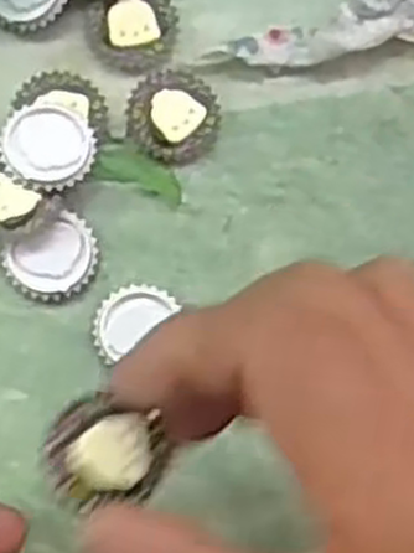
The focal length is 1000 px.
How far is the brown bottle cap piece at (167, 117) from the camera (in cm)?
31.5
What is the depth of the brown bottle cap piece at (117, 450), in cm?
22.8
